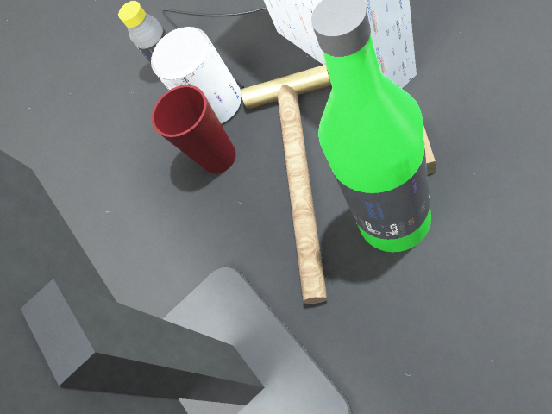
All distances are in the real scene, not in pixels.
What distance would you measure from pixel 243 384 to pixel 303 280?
0.12 meters

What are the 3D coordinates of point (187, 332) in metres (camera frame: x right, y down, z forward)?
(-0.075, 0.106, 0.421)

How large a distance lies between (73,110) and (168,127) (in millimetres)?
260

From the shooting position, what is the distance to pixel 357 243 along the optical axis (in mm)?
532

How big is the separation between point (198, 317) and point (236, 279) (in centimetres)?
5.8

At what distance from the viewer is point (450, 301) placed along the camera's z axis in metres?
0.48

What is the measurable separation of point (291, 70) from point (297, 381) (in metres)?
0.39

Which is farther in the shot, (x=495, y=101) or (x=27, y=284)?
(x=495, y=101)

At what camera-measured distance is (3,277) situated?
0.30m

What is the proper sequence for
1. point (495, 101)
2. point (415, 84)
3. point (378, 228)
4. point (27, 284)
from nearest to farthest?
point (27, 284)
point (378, 228)
point (495, 101)
point (415, 84)

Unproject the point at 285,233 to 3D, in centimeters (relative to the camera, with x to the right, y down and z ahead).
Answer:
(1.0, 3.0, 56.3)

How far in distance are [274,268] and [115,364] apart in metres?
0.29

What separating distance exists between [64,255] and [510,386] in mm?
397

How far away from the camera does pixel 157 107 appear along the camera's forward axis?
0.55 metres

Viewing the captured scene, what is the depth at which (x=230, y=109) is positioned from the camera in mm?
636

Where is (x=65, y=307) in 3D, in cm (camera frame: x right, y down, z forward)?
(-11.6, 5.5, 27.5)

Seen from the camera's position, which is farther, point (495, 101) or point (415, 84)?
point (415, 84)

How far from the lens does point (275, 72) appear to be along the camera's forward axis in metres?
0.66

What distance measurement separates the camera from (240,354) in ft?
1.69

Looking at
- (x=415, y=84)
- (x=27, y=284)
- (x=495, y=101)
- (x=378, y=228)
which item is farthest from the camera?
(x=415, y=84)

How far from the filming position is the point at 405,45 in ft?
1.75

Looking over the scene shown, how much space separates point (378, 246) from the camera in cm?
51.2

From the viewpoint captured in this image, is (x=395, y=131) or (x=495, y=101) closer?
(x=395, y=131)
